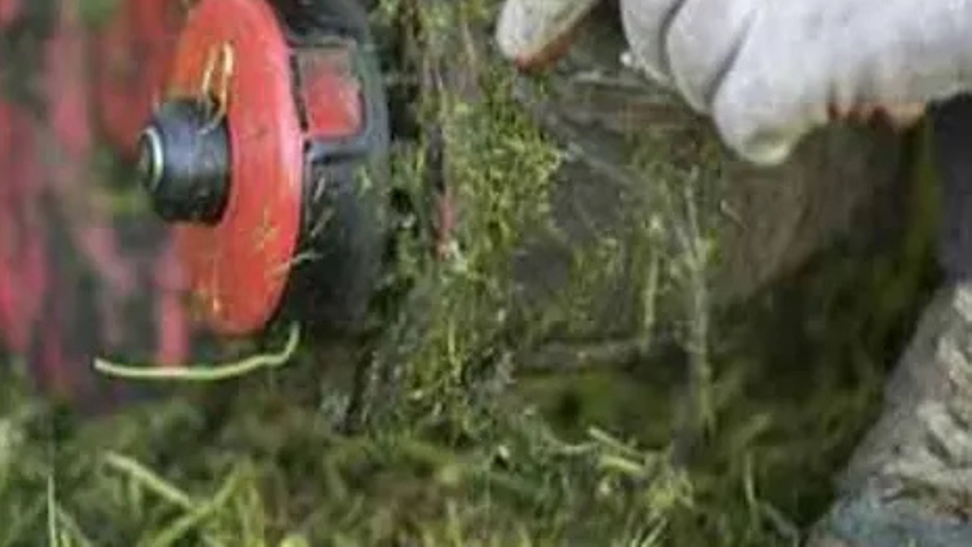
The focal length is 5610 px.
Can I get the width of the black spool cap?
=> Best guess: 0.04 meters.
The black spool cap — depth?
=> 1.72 meters or so.
Compute the depth of the trimmer spool in camera coordinates.
=> Approximately 1.70 meters.
